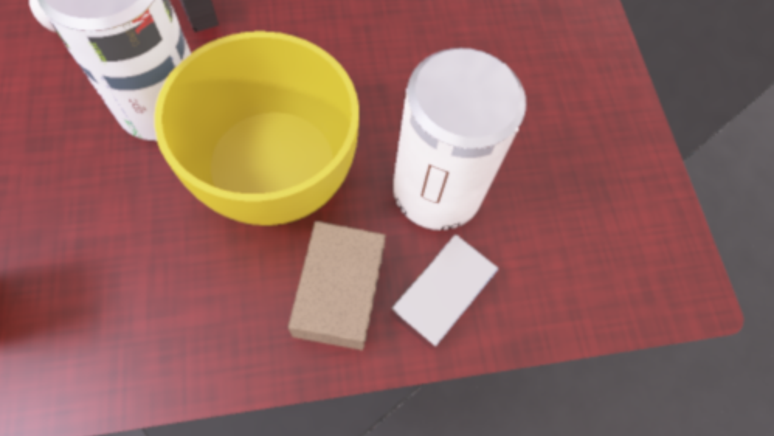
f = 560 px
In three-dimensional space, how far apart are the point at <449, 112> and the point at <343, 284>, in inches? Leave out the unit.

5.0

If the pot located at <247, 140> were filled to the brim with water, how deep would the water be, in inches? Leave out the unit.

2.6

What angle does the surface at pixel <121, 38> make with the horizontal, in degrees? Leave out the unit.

90

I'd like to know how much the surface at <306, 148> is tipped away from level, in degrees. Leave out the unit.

0

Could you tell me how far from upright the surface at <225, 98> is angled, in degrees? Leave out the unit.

17

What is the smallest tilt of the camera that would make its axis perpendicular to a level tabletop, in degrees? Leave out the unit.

24

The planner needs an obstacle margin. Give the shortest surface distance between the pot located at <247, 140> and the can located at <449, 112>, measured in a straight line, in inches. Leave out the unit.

1.1

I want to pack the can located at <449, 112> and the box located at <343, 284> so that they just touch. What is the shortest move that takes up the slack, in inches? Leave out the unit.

1.2

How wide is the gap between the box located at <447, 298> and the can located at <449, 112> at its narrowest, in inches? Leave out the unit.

0.4

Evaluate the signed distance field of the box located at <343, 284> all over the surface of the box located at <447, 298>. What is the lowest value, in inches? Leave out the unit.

0.5

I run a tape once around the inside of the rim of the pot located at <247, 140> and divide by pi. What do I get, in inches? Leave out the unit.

4.5

